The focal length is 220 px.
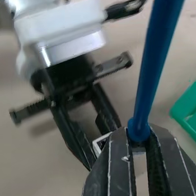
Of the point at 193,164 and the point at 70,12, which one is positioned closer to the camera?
the point at 193,164

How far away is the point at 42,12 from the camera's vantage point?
0.432ft

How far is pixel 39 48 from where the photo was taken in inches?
5.24

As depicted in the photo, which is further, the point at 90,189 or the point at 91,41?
the point at 91,41

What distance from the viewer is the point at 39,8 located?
174 millimetres

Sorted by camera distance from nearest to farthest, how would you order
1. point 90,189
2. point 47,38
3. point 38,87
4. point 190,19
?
1. point 90,189
2. point 47,38
3. point 38,87
4. point 190,19

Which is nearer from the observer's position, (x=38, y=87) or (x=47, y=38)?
(x=47, y=38)

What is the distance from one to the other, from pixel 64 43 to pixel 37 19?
2.0 cm

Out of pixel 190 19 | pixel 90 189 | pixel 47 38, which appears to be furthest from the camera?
pixel 190 19

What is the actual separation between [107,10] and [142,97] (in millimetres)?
103

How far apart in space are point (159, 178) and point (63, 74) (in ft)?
0.38

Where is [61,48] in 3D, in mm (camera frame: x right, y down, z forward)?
(-22, -30, 136)

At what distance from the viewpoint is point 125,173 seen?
0.06m

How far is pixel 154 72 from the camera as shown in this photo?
0.203ft

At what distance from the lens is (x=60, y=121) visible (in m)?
0.17

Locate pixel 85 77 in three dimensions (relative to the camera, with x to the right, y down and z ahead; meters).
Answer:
(-0.009, -0.016, 0.167)

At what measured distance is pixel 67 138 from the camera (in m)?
0.16

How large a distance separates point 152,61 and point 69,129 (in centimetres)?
11.4

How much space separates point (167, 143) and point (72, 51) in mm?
86

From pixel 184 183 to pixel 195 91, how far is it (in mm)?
107

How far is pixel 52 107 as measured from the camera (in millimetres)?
173

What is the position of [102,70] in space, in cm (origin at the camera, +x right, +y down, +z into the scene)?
(0.4, -2.1, 17.4)

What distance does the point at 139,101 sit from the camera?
0.231 ft
